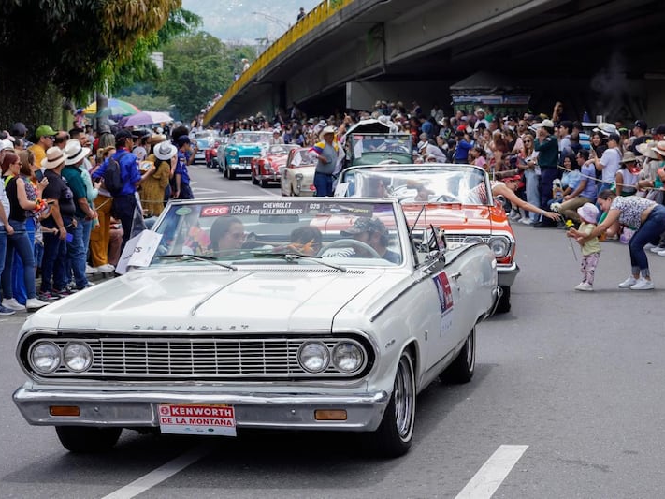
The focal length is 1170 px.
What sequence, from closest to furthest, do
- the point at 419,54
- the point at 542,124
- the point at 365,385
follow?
the point at 365,385, the point at 542,124, the point at 419,54

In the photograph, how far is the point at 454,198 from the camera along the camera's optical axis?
13.2 metres

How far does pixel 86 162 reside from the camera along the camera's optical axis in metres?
15.3

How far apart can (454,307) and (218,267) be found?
1646 mm

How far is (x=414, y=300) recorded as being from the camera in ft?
22.4

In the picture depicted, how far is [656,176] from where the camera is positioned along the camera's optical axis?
19.2 metres

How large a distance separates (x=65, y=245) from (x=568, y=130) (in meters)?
13.7

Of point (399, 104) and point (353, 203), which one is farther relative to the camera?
point (399, 104)

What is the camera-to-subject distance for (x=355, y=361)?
5991 mm

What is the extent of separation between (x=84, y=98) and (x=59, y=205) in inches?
471

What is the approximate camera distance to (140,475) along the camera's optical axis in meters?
6.29

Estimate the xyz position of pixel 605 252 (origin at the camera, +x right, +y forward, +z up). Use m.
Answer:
(4.37, 18.71, -0.04)

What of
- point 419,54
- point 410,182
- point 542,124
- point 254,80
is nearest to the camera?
point 410,182

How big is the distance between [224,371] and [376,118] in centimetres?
2978

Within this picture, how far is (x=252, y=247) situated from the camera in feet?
25.1

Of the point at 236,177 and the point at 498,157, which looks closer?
the point at 498,157

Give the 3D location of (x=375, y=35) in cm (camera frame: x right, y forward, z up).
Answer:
(157, 4286, 782)

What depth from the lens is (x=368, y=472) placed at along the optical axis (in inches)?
246

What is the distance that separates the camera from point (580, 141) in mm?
24329

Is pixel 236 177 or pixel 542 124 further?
pixel 236 177

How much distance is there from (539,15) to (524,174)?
6.33m

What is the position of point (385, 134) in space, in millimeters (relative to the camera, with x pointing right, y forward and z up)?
(1199, 26393, 2587)

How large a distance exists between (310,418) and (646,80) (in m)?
40.1
